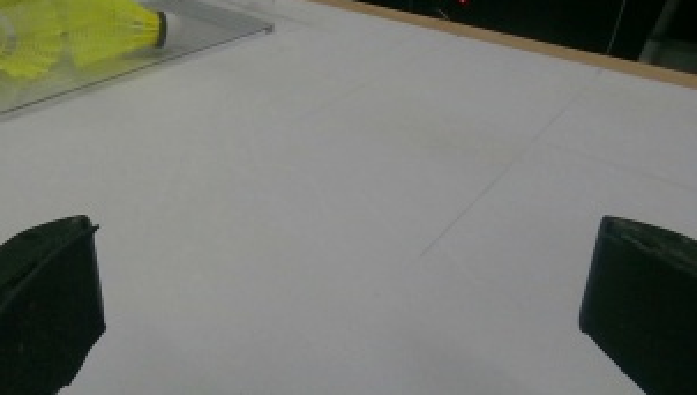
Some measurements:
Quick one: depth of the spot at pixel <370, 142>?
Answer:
It's 29 centimeters away.
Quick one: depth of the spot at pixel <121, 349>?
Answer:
It's 16 centimeters away.
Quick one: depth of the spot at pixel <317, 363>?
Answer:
It's 17 centimeters away.
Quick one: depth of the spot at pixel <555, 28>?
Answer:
It's 170 centimeters away.
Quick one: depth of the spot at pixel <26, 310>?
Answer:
It's 6 centimeters away.
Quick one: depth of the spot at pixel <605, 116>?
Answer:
It's 34 centimeters away.
